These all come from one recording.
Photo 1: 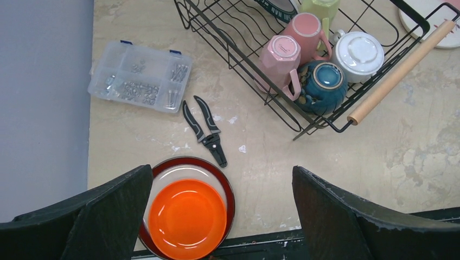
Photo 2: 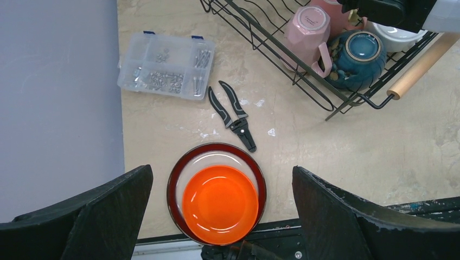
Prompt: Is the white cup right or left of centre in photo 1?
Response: Right

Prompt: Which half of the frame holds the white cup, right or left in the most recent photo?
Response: Right

